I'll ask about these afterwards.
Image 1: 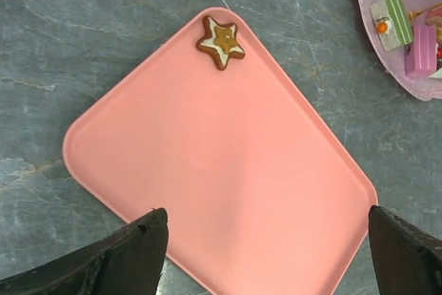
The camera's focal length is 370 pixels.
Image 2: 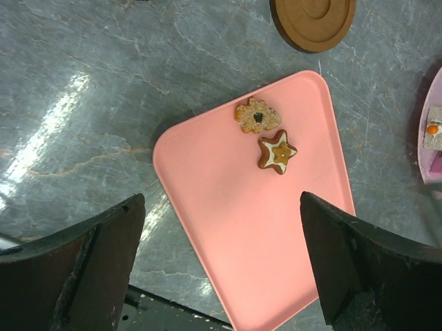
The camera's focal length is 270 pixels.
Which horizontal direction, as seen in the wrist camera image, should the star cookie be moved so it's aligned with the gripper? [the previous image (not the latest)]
right

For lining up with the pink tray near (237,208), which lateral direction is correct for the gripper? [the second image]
right

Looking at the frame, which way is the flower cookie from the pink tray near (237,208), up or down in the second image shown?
up

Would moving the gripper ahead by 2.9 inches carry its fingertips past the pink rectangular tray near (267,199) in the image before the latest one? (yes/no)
no

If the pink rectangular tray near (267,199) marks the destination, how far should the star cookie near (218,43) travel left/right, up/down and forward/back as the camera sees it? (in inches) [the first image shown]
right: 1.8, down: 6.0, forward: 1.4

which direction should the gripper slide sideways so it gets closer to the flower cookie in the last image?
right

